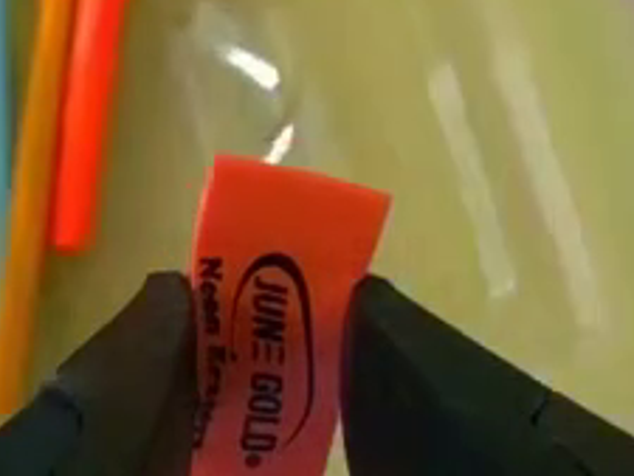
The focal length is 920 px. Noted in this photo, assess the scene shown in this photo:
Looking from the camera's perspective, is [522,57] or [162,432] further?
[522,57]

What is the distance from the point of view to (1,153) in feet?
0.59

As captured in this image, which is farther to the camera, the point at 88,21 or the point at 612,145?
the point at 612,145

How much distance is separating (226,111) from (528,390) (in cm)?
13.1

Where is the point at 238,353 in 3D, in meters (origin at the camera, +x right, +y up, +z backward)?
(-0.009, -0.012, -0.098)

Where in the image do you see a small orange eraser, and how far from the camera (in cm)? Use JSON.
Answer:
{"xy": [269, 347], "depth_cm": 9.9}

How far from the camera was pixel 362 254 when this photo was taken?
100 millimetres

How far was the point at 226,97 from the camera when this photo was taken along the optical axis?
200 mm

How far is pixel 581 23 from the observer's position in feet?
0.72

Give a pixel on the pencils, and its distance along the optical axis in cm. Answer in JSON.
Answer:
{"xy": [54, 15], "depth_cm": 18.6}

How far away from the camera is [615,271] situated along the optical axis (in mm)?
206

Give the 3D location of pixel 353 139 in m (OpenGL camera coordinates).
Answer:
(0.007, 0.022, -0.203)

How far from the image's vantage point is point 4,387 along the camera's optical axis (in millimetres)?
171

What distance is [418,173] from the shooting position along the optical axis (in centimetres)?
20.4

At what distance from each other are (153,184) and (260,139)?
1.00 inches

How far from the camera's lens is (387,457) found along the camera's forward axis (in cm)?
9.1

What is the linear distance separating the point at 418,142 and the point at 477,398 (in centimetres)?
13.3

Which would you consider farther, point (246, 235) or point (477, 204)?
point (477, 204)

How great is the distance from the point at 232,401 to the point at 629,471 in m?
0.04
